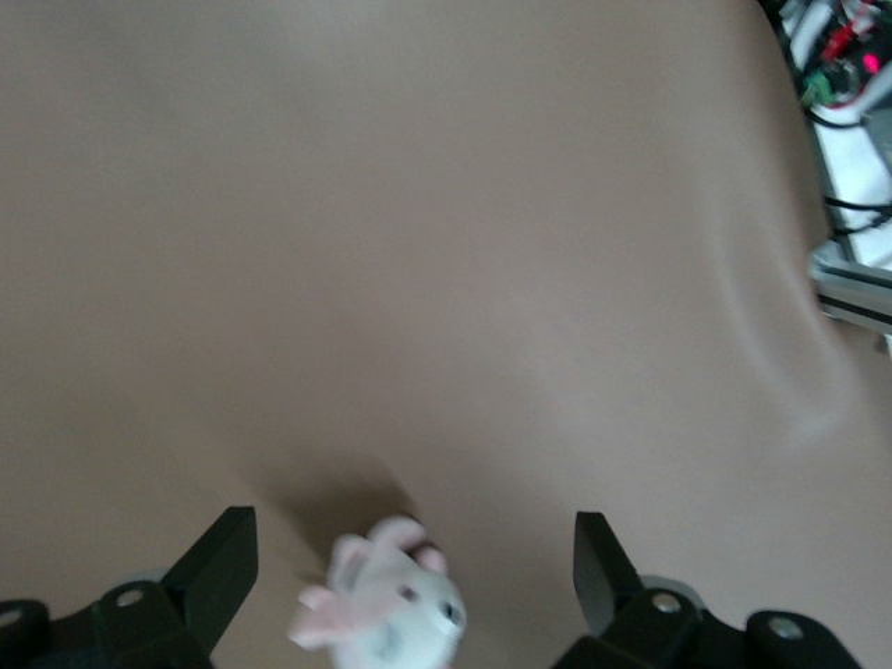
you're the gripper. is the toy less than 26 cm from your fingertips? nope
